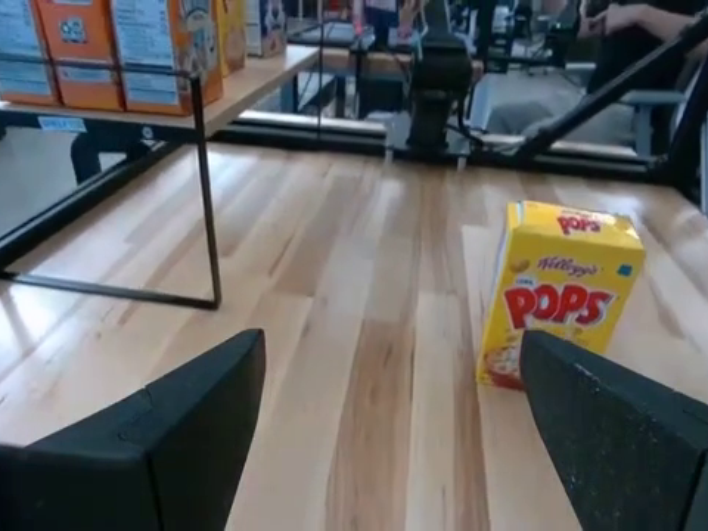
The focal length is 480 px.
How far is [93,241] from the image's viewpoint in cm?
47.3

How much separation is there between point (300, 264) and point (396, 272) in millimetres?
91

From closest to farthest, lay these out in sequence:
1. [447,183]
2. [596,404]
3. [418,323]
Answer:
[596,404], [418,323], [447,183]

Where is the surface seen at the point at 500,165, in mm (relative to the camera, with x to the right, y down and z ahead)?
(221, -150, 720)

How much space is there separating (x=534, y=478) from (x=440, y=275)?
0.712ft

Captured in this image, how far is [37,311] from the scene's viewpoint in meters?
0.37

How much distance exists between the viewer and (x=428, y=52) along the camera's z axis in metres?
0.65

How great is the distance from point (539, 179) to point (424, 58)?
0.24 meters

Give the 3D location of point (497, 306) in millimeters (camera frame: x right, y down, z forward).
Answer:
(91, 26, 300)

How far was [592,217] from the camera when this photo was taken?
27.8 centimetres

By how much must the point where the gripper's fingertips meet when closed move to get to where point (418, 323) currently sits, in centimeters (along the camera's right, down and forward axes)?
(4.2, 2.7, 27.9)

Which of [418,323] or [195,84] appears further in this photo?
[418,323]

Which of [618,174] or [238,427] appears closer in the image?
[238,427]

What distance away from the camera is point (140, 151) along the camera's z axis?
0.64 metres

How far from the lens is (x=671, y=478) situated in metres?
0.06

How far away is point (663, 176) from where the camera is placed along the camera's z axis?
0.69m

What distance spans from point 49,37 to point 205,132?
11.1 cm

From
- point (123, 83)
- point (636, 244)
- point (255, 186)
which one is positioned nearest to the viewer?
point (636, 244)

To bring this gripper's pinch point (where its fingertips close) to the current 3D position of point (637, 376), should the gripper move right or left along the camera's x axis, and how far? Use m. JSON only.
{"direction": "right", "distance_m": 0.038}

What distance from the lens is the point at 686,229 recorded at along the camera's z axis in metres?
0.57

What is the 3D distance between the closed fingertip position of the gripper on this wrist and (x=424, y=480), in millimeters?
190

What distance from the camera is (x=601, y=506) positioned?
0.253ft

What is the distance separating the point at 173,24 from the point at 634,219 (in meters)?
0.56

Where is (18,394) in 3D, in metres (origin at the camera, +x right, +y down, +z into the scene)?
(-0.214, 0.083, 0.302)

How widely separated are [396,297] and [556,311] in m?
0.15

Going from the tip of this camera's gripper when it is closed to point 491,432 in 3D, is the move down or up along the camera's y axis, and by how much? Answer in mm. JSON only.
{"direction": "down", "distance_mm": 85}

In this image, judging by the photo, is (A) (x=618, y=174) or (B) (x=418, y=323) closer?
(B) (x=418, y=323)
